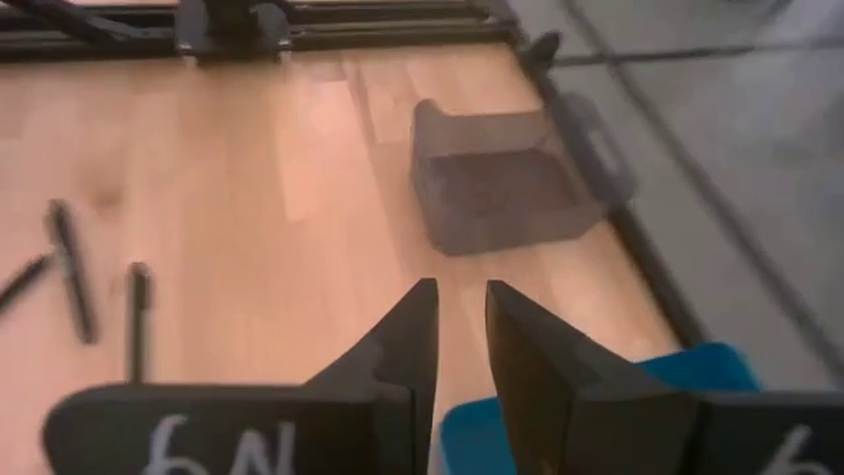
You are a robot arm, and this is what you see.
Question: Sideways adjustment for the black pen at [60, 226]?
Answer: The horizontal offset in the image from the tool tip to the black pen at [60, 226] is 32.9 centimetres to the left.

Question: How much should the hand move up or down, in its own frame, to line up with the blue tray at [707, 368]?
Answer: The up/down offset of the blue tray at [707, 368] from the tool axis, in the end effector's frame, is 17.8 centimetres down.

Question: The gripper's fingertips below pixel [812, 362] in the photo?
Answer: No.

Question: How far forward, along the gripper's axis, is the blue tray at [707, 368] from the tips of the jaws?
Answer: Along the gripper's pointing direction, the blue tray lies ahead of the fingertips by 20.3 centimetres.

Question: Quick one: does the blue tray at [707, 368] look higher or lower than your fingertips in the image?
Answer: The blue tray at [707, 368] is lower in the image.

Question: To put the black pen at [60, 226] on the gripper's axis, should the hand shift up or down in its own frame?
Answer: For pointing at the black pen at [60, 226], the required vertical shift in the tool frame is down.

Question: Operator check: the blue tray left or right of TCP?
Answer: For alignment with the blue tray, the direction of travel is right.

